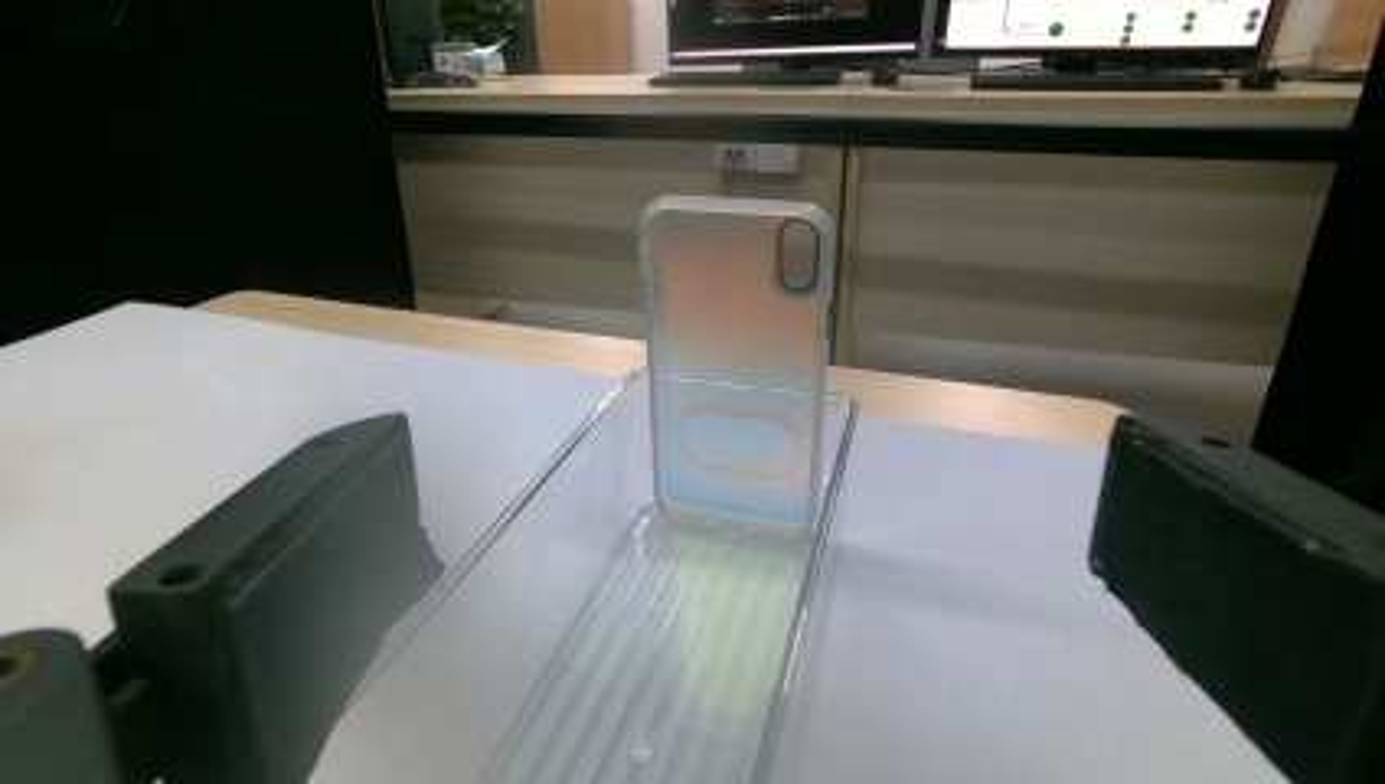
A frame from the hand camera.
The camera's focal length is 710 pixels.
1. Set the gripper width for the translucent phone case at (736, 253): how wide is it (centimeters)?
7.2 centimeters
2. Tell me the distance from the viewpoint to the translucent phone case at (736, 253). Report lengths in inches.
10.5 inches
